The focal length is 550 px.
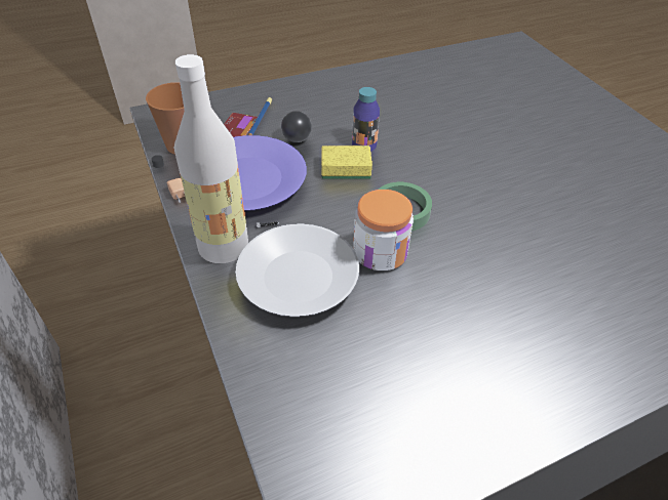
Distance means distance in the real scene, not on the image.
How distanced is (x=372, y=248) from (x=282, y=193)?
214 millimetres

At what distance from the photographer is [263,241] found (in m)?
0.831

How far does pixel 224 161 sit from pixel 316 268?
0.695ft

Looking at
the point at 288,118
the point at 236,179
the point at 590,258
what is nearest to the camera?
the point at 236,179

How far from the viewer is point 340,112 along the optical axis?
1.110 metres

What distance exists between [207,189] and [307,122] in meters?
0.340

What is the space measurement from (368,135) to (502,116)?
309mm

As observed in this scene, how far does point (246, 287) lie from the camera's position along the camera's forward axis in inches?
30.28

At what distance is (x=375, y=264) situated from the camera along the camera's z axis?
0.805 m

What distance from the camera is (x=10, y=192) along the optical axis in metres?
1.921

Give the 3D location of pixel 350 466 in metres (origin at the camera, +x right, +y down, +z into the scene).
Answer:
(0.018, 0.242, 0.619)

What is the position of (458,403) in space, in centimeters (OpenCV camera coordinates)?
(15.2, 18.8, 67.3)

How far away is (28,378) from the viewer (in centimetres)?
114.2

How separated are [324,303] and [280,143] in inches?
14.55

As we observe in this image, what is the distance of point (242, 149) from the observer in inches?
39.43

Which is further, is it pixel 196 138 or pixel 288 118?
pixel 288 118

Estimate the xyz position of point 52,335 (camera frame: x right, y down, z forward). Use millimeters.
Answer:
(-759, 231, 1522)

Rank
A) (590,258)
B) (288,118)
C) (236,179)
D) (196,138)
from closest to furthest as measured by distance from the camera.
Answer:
(196,138) < (236,179) < (590,258) < (288,118)

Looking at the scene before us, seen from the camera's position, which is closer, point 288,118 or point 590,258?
point 590,258

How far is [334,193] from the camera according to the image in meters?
0.939

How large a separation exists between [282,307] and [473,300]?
0.885ft

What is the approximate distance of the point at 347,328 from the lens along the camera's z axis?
748 mm
